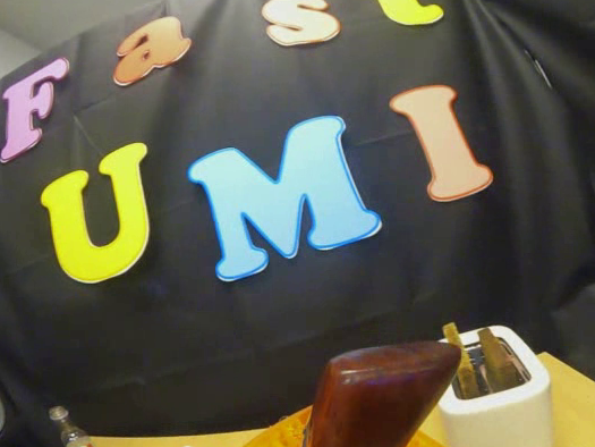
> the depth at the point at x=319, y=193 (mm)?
The point at x=319, y=193 has a depth from the camera of 708 millimetres.
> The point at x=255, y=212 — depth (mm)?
The point at x=255, y=212 sits 707 millimetres from the camera.
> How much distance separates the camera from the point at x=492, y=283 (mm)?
The point at x=492, y=283 sits 673 millimetres from the camera.
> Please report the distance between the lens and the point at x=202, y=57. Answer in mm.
Measured from the camera, the point at x=202, y=57 is 771 millimetres away.
